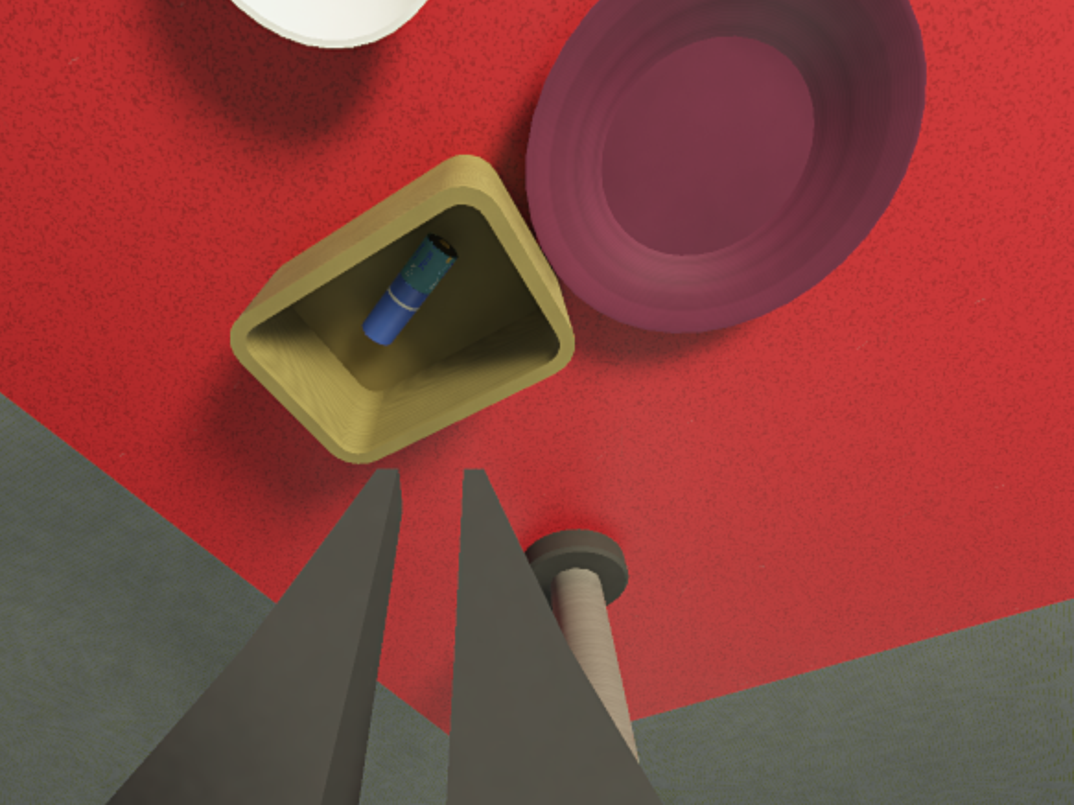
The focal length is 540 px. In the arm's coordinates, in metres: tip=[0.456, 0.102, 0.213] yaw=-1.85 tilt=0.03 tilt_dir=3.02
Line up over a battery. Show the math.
Battery: at (409, 290)
Going straight down, the gripper lands at: (462, 187)
Gap right in the image ≈ -0.030 m
Gap up in the image ≈ -0.051 m
Image right, in the arm's axes = (cos(yaw), sin(yaw)) = (cos(-1.85), sin(-1.85)) = (-0.276, -0.961)
Image up, in the arm's axes = (-sin(yaw), cos(yaw)) = (0.961, -0.276)
Move = gap right · image right + gap up · image up = -0.030 · (-0.276, -0.961) + (-0.051) · (0.961, -0.276) = (-0.041, 0.043) m
New position = tip + move = (0.456, 0.102) + (-0.041, 0.043) = (0.415, 0.145) m
Length of the move = √((-0.041)² + 0.043²) = 0.059 m
Already lined up (within 0.02 m)? 0.059 ≥ 0.02, so no
